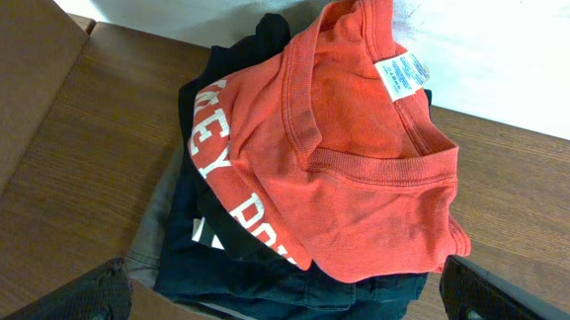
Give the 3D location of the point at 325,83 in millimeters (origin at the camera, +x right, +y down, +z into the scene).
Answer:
(31, -59, 247)

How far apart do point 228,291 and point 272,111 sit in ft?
0.535

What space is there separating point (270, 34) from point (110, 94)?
0.276 meters

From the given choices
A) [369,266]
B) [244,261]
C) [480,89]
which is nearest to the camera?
[369,266]

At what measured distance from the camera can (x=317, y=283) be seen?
10.41 inches

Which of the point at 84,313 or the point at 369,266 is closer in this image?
the point at 84,313

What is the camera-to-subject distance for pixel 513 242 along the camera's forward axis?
347mm

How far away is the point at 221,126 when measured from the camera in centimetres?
23.6

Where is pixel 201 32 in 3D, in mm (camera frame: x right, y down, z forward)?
(-108, -164, 411)

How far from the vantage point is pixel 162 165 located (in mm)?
399

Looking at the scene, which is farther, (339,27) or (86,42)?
(86,42)

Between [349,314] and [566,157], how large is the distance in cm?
31.9

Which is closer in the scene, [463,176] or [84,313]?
[84,313]

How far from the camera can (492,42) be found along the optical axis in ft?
0.904

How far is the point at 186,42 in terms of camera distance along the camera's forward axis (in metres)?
0.449

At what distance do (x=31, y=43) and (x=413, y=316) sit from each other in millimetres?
543

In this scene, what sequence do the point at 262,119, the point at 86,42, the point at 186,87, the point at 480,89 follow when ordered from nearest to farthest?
the point at 262,119
the point at 186,87
the point at 480,89
the point at 86,42

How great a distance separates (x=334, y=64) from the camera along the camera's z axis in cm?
24.9

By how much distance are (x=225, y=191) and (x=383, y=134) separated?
0.400 ft

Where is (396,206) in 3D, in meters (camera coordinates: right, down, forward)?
(0.075, 0.031, 0.213)

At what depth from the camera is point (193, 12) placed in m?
0.376

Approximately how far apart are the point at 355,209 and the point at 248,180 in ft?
0.261

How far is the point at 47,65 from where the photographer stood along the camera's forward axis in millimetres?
418
